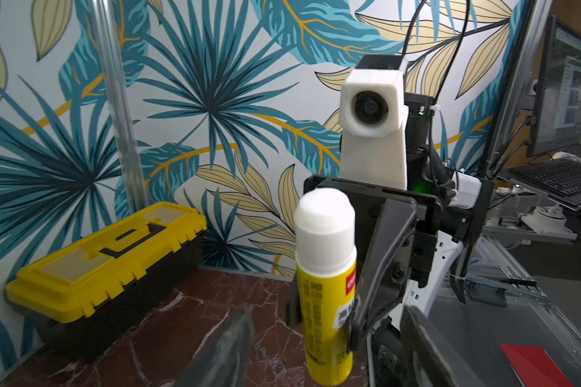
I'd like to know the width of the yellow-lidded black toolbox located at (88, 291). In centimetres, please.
roughly 22 centimetres
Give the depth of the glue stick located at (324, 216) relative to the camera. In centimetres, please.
9 centimetres, roughly.
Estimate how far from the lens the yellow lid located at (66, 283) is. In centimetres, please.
Looks like 46 centimetres.
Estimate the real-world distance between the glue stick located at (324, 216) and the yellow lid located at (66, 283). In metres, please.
Close to 0.64 metres.
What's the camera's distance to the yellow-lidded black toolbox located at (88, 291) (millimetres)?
It's about 470 millimetres away.
